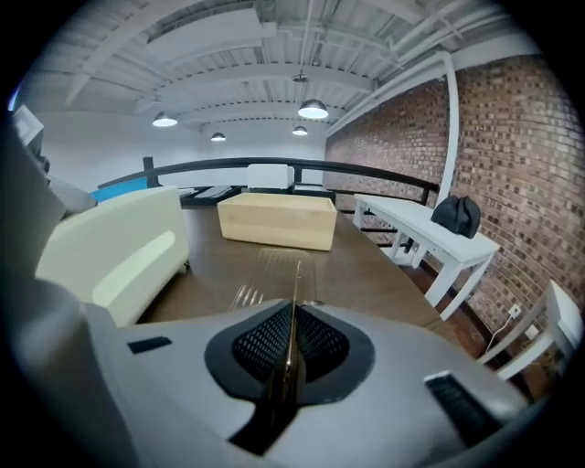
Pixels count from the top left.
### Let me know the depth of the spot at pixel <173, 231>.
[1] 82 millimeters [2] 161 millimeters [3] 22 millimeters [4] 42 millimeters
[2] 161 millimeters

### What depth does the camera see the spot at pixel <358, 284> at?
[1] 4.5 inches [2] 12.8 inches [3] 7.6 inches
[3] 7.6 inches

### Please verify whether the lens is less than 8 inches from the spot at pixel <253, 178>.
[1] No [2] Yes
[1] No

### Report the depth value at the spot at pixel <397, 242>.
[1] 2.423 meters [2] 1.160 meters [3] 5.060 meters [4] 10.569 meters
[2] 1.160 meters

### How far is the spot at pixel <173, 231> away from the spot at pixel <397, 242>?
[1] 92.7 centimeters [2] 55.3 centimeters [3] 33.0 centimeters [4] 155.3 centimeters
[4] 155.3 centimeters

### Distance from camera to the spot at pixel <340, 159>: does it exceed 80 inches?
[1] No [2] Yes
[2] Yes

